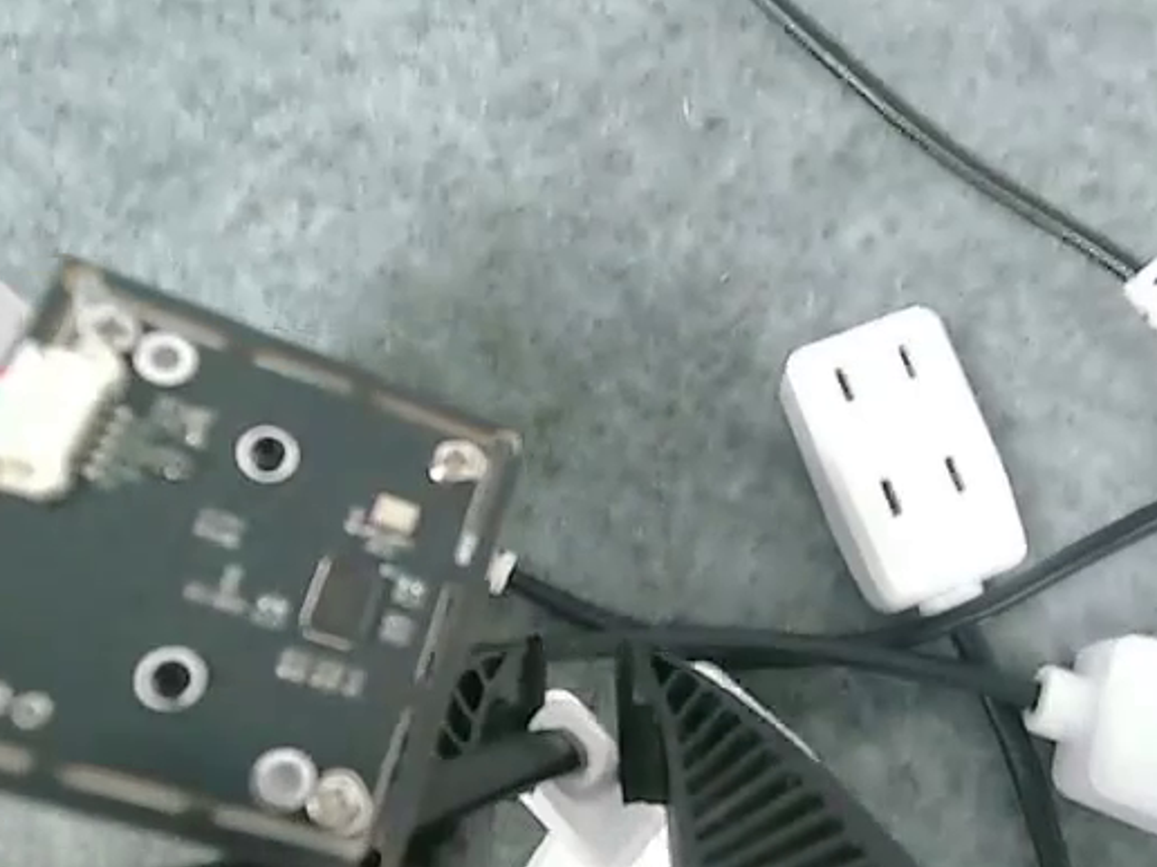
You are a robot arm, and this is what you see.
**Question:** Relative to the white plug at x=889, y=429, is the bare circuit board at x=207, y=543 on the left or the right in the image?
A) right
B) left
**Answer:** B)

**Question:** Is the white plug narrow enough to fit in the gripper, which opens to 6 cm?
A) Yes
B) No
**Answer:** A)

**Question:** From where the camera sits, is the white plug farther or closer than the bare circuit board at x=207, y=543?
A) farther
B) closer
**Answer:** A)

